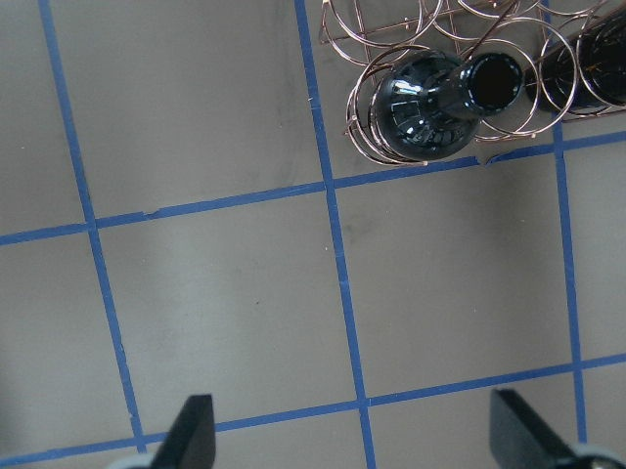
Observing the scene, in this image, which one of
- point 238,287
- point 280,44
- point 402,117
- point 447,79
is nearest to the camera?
point 447,79

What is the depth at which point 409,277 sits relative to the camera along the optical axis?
1.555ft

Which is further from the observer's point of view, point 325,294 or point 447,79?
point 325,294

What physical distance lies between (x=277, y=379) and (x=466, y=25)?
410mm

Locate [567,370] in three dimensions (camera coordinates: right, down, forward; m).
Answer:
(0.273, 0.153, 0.493)

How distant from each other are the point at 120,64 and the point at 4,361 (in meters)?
0.333

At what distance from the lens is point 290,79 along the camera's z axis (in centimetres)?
44.4

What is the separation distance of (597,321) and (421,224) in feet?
0.730

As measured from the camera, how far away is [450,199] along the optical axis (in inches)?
18.26

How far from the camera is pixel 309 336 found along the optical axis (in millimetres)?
480

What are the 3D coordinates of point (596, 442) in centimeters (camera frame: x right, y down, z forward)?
(31.3, 23.8, 50.6)

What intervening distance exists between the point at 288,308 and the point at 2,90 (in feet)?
1.163

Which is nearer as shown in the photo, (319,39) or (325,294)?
(319,39)

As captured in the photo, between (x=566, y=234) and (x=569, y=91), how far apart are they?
0.160 metres

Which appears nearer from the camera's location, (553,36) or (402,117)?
(402,117)

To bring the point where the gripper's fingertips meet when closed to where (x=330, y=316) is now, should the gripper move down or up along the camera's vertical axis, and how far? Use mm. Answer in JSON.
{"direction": "down", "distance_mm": 29}

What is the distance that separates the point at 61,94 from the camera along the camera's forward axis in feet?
1.443

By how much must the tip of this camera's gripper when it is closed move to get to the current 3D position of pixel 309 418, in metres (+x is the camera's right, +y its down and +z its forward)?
(-0.021, 0.144, 0.333)

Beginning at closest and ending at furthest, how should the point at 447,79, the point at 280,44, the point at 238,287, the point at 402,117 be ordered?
the point at 447,79, the point at 402,117, the point at 280,44, the point at 238,287

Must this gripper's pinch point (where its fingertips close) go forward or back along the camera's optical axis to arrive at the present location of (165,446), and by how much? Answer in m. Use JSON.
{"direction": "back", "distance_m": 0.047}

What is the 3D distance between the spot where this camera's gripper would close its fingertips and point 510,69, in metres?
0.158

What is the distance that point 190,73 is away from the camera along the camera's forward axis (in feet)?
1.444

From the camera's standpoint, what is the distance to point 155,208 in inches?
18.01

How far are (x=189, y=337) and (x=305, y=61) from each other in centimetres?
30.7

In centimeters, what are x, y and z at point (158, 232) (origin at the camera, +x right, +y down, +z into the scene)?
(-16.3, 0.1, 46.1)

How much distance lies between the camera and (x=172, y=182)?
1.490 ft

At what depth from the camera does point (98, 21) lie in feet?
1.415
